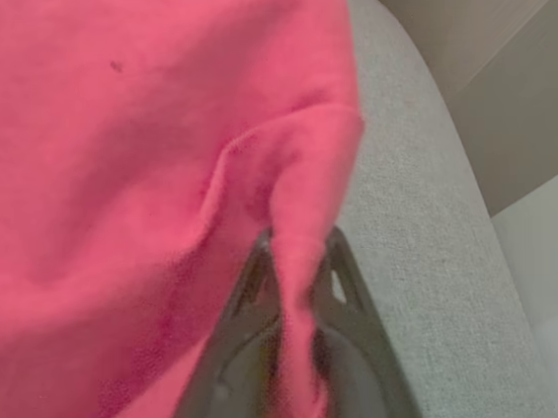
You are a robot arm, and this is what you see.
Q1. depth of the spot at (406, 97)
I need it in meters.
A1. 0.343 m.

Q2. Is the spot at (460, 70) at less than 0.3 m from the camera? Write 1 for yes and 0 for no.
A2. 0

Q3. Guess how far the spot at (441, 355) is from the lens. I need it in meters.
A3. 0.234 m.

Q4. The spot at (521, 0) or the spot at (527, 117), farther from camera?
A4. The spot at (527, 117).

Q5. The spot at (478, 229) — depth (meters)?
A5. 0.305 m.

Q6. Say how far the spot at (460, 70) is from the spot at (441, 355). I need it in meters.
A6. 0.253 m.

Q7. Depth to the spot at (503, 408), please. I need it in meters.
A7. 0.239 m.

Q8. how far is the spot at (521, 0) from the spot at (406, 97) in real life
I need it in meters.
A8. 0.109 m.

